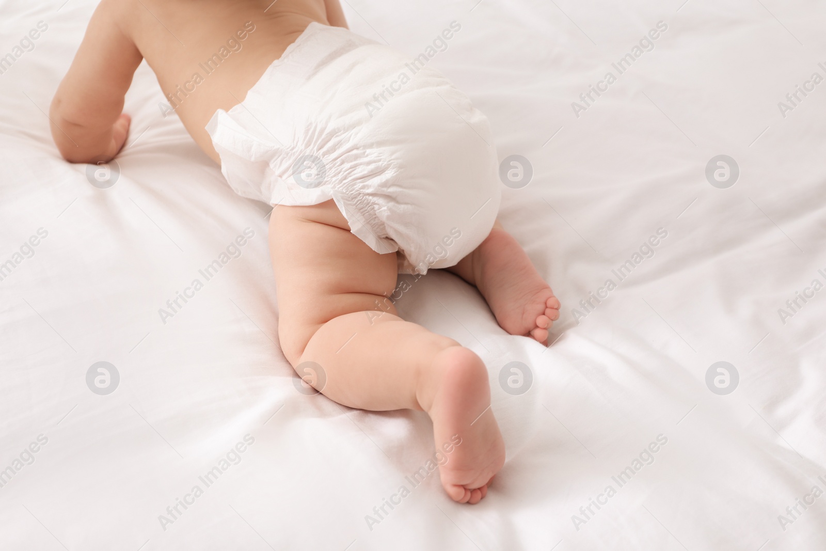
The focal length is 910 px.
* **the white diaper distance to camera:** 640 mm.
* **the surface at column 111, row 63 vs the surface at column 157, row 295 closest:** The surface at column 157, row 295.
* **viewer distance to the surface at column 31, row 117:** 841 mm.
